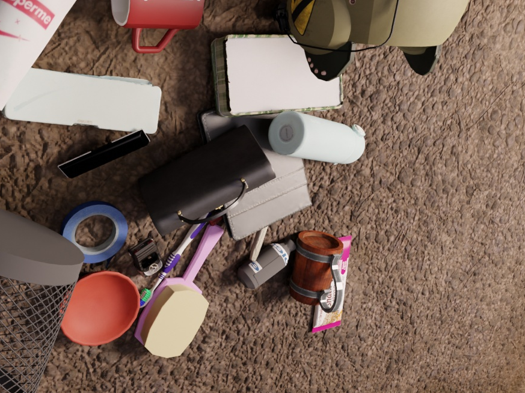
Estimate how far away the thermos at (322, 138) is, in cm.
85.8
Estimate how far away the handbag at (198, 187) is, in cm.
72.1
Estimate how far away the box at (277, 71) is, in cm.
81.4
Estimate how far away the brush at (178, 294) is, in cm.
88.2
